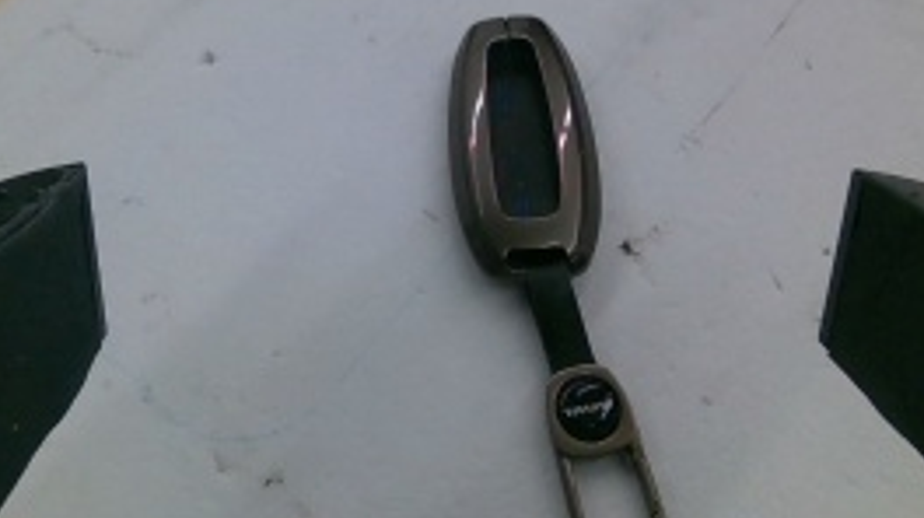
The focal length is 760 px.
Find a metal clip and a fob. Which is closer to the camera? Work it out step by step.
Metal clip: pixel (593, 425), depth ~ 18.6 cm
Fob: pixel (526, 180), depth ~ 21.6 cm
Depths: 18.6 < 21.6
Closer to the camera: metal clip
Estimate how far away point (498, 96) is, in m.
0.232
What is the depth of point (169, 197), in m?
0.247
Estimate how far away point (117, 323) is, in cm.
22.7
